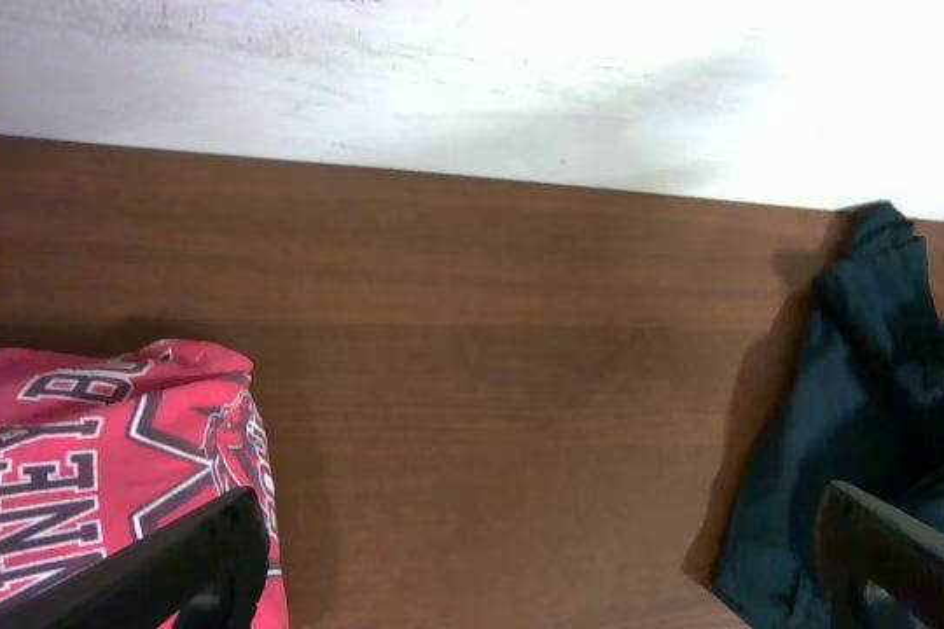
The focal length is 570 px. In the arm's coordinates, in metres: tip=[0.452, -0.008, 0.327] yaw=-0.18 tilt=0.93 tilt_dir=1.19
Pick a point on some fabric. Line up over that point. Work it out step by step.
Fabric: at (126, 435)
Where the gripper would land: (414, 565)
Error right in the picture: about -0.165 m
Error up in the picture: about 0.059 m
Picture right, in the arm's axes = (cos(yaw), sin(yaw)) = (cos(-0.18), sin(-0.18)) = (0.984, -0.179)
Picture up, in the arm's axes = (-sin(yaw), cos(yaw)) = (0.179, 0.984)
Move = error right * picture right + error up * picture up = -0.165 * (0.984, -0.179) + 0.059 * (0.179, 0.984) = (-0.152, 0.088) m
Goal = tip + move = (0.452, -0.008) + (-0.152, 0.088) = (0.300, 0.080) m
Distance to move = sqrt((-0.152)^2 + 0.088^2) = 0.176 m
Lined up before moving (within 0.02 m)? 0.176 >= 0.02, so no
